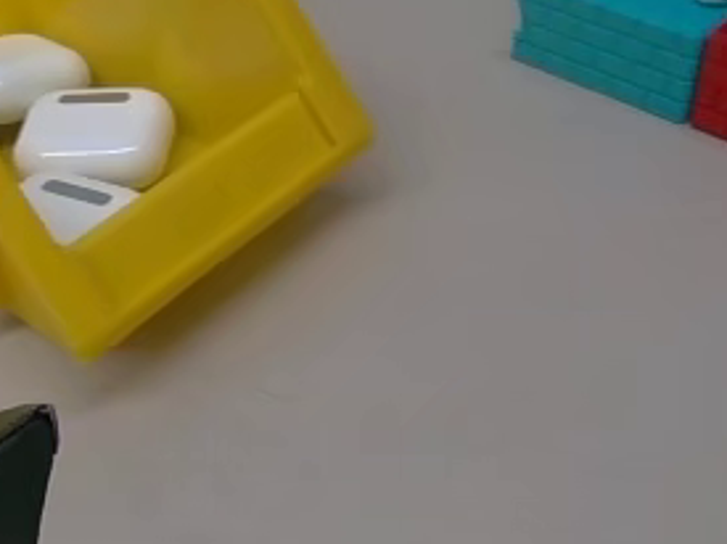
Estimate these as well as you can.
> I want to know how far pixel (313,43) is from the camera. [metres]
Close to 0.31 metres.
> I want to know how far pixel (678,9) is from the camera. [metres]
Close to 0.41 metres.
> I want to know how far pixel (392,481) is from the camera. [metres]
Close to 0.25 metres.
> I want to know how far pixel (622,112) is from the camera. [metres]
Close to 0.36 metres.
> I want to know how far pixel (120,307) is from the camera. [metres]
Close to 0.26 metres.
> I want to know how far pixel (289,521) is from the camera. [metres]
Close to 0.24 metres.
